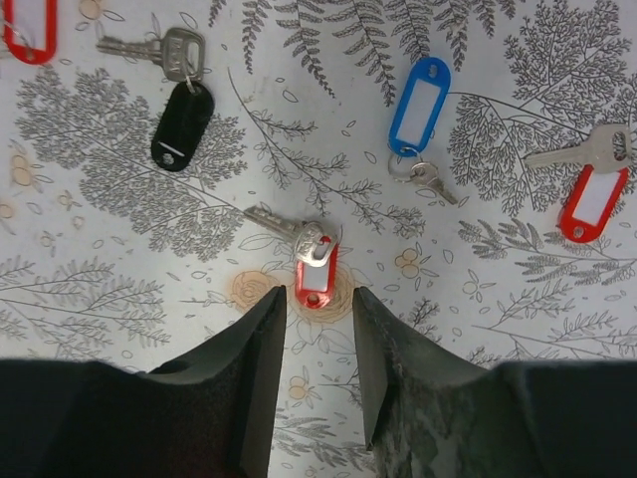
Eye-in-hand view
What forward distance along the gripper's axis separates the fingertips from the black-rimmed key tag located at (189, 110)? I need it in centimeters.
=> Roughly 9.6 centimeters
Hey, is the red key tag located at (591, 203) within 8 centimeters of your fingertips right now? Answer yes or no.
=> No
Straight-line distance, gripper fingertips to the blue key tag located at (425, 92)? I need it in centimeters.
=> Roughly 11.6 centimeters
Does the black-rimmed key tag located at (189, 110) appear on the right-hand side relative to the gripper? Answer yes or no.
=> No
